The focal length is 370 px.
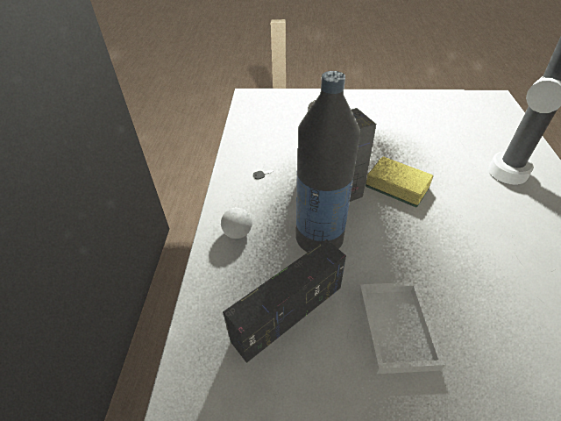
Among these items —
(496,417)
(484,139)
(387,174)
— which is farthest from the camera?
(484,139)

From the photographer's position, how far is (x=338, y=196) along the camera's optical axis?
0.566 metres

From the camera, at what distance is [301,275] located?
527 mm

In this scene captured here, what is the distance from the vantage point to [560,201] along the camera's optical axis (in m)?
0.746

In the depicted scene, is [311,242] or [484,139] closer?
[311,242]

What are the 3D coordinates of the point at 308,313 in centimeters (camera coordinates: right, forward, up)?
(4.3, 58.2, -16.0)

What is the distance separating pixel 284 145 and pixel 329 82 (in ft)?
1.426

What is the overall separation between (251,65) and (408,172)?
216.5 cm

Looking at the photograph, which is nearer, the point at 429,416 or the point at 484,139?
the point at 429,416

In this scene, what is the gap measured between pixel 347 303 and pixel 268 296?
0.156 metres

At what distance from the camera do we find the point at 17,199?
0.720 metres

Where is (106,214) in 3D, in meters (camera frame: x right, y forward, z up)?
(-0.491, 1.057, -0.011)

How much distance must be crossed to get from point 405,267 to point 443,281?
6.3 cm

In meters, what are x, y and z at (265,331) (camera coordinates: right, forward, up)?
(-0.021, 0.512, -0.165)

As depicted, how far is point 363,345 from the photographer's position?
0.548m

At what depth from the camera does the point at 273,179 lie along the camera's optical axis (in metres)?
0.809

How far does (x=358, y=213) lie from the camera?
733 mm

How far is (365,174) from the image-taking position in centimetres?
71.9

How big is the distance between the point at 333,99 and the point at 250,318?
0.300 metres

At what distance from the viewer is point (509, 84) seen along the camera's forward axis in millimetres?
2389

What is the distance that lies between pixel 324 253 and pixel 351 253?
128mm

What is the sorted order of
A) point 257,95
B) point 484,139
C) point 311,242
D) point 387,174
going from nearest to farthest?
point 311,242
point 387,174
point 484,139
point 257,95
